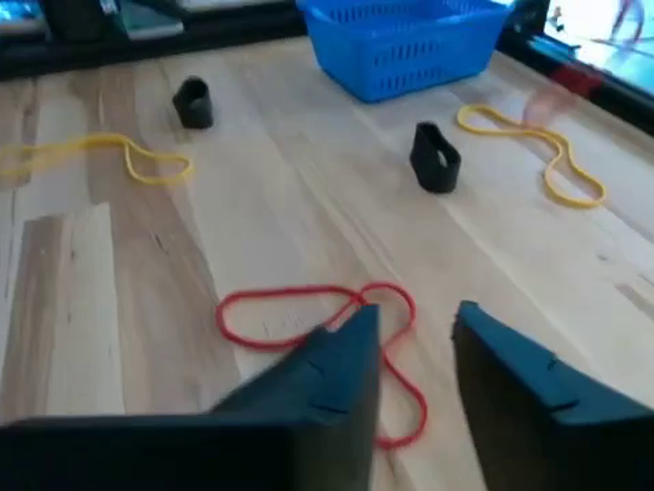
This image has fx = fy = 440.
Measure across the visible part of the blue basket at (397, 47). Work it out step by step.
Actual span ≈ 15.2 cm
Opposite edges: (315, 51), (492, 51)
Span in pixels = 492 - 315 = 177 px
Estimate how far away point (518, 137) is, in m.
0.32
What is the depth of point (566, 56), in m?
0.39
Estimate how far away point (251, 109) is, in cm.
34.7
